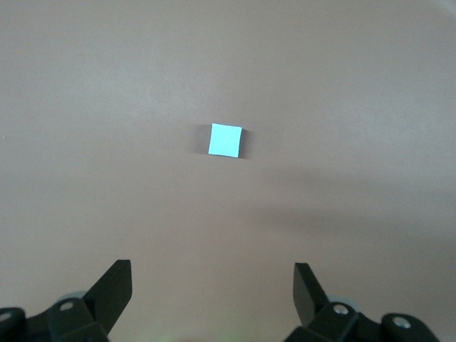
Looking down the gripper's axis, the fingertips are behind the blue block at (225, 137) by 38.3 cm.
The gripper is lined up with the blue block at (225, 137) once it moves 0.0 cm to the right and 10.1 cm up.
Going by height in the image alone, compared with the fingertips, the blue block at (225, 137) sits higher.
